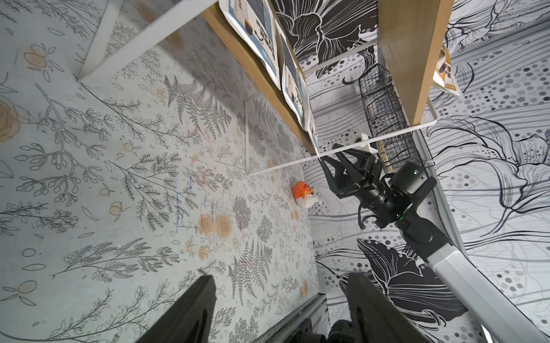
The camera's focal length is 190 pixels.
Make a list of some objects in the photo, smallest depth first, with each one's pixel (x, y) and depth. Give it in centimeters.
wooden shelf: [214, 16], 15.1 cm
wooden shelf: [411, 33], 23.3 cm
orange and white toy: [303, 194], 65.0 cm
black wire basket: [384, 115], 76.2 cm

